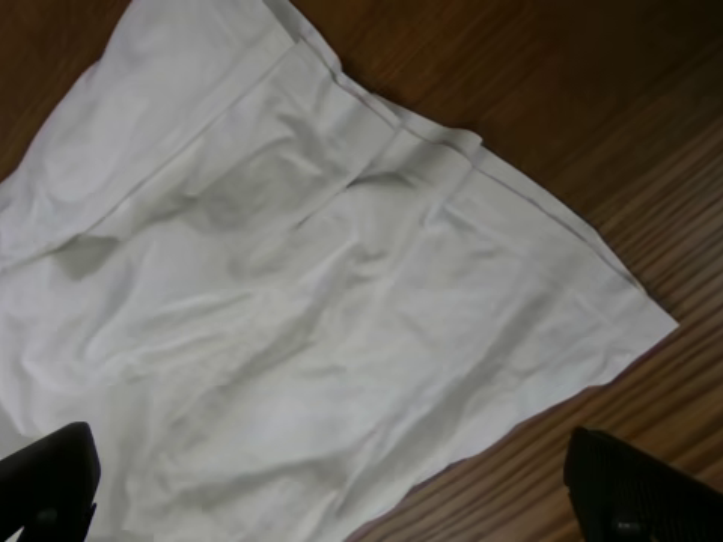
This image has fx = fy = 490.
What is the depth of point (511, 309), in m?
0.276
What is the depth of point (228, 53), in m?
0.282
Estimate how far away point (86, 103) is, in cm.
30.5
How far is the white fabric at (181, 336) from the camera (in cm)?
32.6
